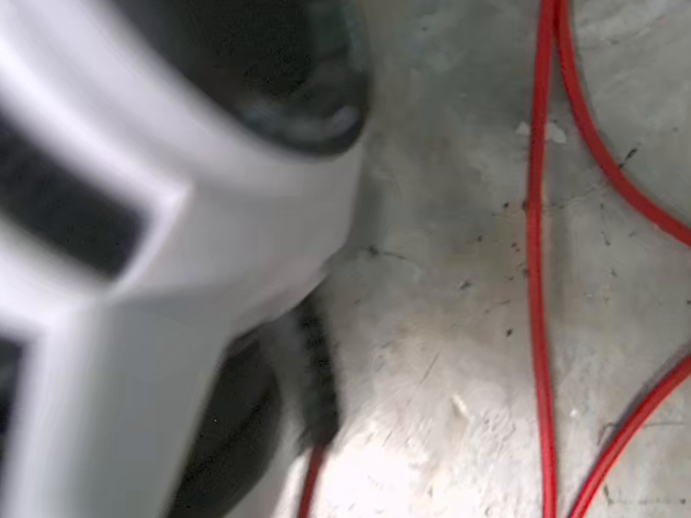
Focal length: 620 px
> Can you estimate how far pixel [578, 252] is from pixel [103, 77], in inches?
They're about 4.3 in apart.
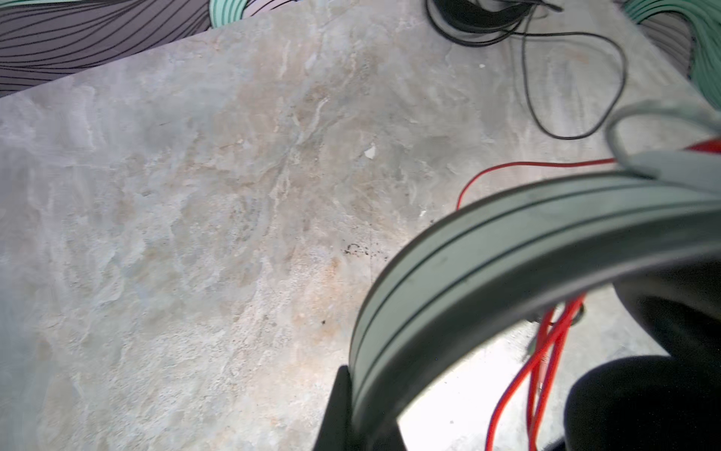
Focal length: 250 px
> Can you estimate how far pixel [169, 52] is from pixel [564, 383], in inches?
They're about 28.1 in apart.
